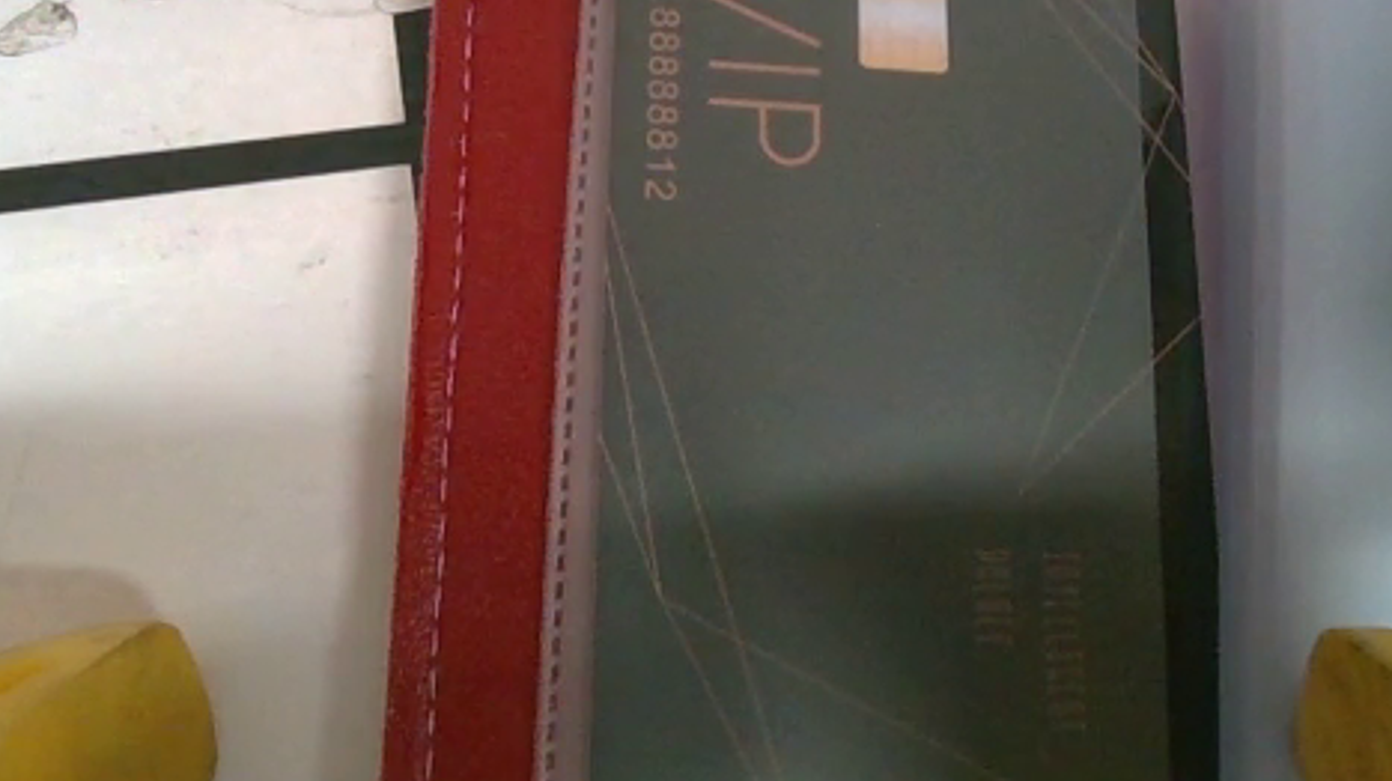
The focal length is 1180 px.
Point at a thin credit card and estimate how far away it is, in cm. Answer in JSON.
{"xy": [907, 538], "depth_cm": 9.7}
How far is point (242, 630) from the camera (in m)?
0.096
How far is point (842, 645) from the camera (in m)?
0.094
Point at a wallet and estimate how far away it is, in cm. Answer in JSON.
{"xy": [803, 642], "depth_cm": 9.4}
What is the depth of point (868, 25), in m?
0.108
